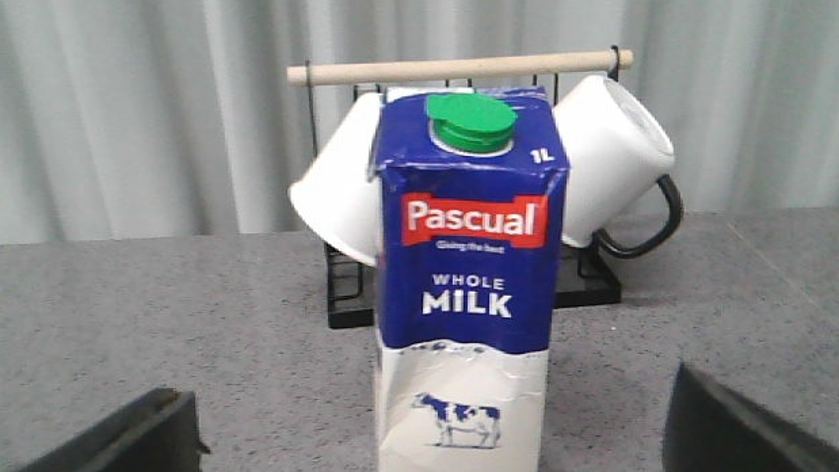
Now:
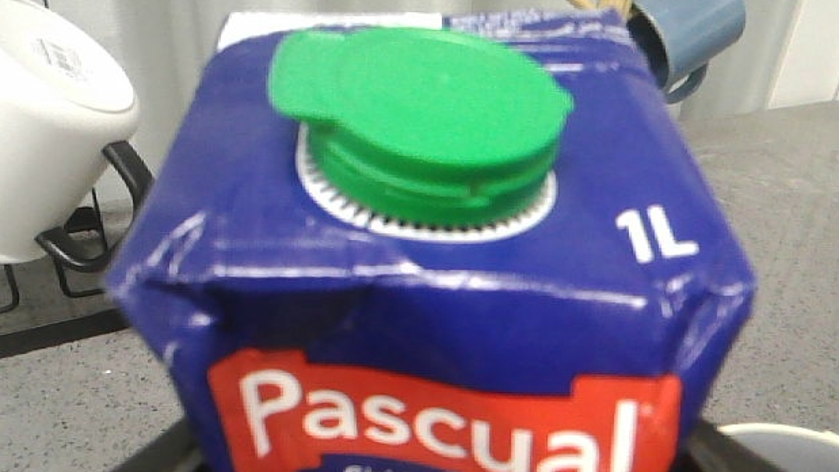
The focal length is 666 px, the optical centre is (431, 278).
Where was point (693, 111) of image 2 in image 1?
out of view
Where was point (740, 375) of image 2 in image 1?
out of view
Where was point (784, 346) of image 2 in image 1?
out of view
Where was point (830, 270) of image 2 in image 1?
out of view
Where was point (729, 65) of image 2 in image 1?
out of view
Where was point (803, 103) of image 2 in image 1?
out of view
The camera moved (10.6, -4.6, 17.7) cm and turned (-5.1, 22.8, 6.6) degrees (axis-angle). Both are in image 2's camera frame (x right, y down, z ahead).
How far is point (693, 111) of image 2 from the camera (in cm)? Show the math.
Match in image 1: out of view, so can't triangulate
Depth ≈ 76.0 cm
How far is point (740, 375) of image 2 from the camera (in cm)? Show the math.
Match in image 1: out of view, so can't triangulate
Depth ≈ 36.4 cm
